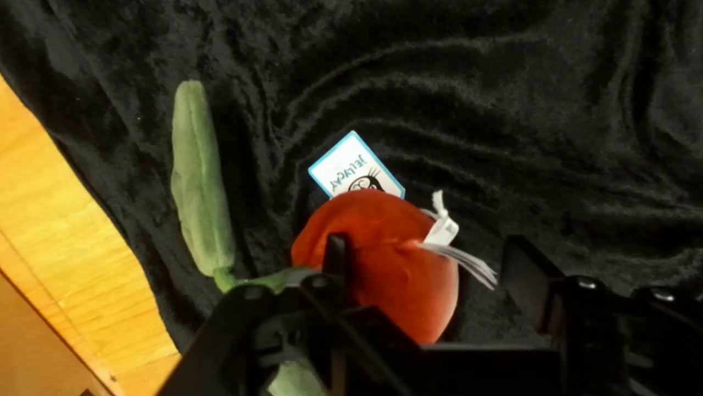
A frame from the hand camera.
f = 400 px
[request] Please tell me the depth of the red plush toy seen at (406, 286) as seen from the camera. I need it in meters. Reply in plain English.
[reply] The red plush toy seen at (406, 286) appears at a camera distance of 0.146 metres.
[request] Please tell me the depth of the printed card tag seen at (351, 165) as seen from the camera. I need it in meters. Reply in plain English.
[reply] The printed card tag seen at (351, 165) appears at a camera distance of 0.196 metres.
[request] Please tell me the depth of the point at (272, 201) as seen from the camera. I need it in meters. Reply in plain English.
[reply] The point at (272, 201) appears at a camera distance of 0.209 metres.
[request] Please tell me the depth of the point at (537, 322) as seen from the camera. I need it in meters. Reply in plain English.
[reply] The point at (537, 322) appears at a camera distance of 0.137 metres.
[request] Please tell me the depth of the point at (681, 67) as seen from the camera. I need it in meters. Reply in plain English.
[reply] The point at (681, 67) appears at a camera distance of 0.167 metres.
[request] Please tell me the depth of the point at (662, 146) as seen from the camera. I need it in meters. Reply in plain English.
[reply] The point at (662, 146) appears at a camera distance of 0.176 metres.
[request] What's the camera-distance offset of the point at (411, 94) beyond the point at (624, 331), in meters? Reply in plain English.
[reply] The extra depth of the point at (411, 94) over the point at (624, 331) is 0.086 metres.
[request] What's the camera's distance to the point at (52, 132), in meters? Reply in plain English.
[reply] The depth at the point at (52, 132) is 0.211 metres.
